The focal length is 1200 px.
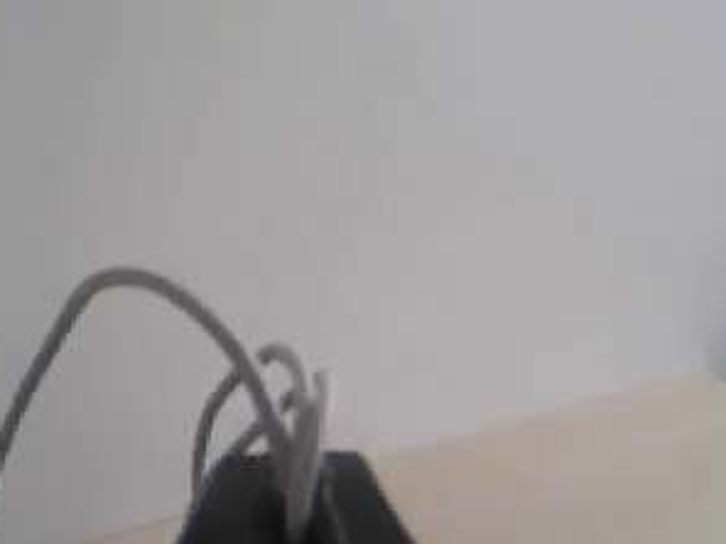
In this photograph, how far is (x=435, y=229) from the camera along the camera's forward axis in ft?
2.60

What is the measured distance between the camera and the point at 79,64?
57.8cm

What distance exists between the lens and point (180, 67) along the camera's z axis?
0.61 metres

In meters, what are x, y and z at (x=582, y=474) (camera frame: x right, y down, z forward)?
(0.158, 0.146, 0.900)

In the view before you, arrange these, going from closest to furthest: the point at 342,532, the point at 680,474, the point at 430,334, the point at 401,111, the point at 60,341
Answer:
the point at 342,532 → the point at 60,341 → the point at 401,111 → the point at 430,334 → the point at 680,474

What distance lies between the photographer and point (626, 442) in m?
0.95

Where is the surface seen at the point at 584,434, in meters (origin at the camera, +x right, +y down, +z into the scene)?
(0.169, 0.125, 0.951)

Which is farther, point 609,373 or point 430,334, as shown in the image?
point 609,373

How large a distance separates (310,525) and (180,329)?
60.4 cm

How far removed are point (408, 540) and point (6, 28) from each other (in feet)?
1.63

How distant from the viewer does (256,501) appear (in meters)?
0.10

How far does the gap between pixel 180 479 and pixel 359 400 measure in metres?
0.14

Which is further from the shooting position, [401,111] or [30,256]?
[401,111]

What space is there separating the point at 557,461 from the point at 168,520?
0.997 ft

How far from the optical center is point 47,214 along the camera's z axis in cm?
60.6

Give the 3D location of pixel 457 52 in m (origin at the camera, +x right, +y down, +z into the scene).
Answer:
(0.057, -0.134, 0.735)

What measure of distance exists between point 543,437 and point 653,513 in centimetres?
10.2

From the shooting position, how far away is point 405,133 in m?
0.74

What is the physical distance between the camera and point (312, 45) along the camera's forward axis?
2.176 ft

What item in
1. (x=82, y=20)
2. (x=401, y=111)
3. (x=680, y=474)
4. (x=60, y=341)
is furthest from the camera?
(x=680, y=474)

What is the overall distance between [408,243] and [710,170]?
0.992 ft

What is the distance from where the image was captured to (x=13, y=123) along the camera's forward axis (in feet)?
1.87

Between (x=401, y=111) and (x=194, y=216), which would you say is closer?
(x=194, y=216)
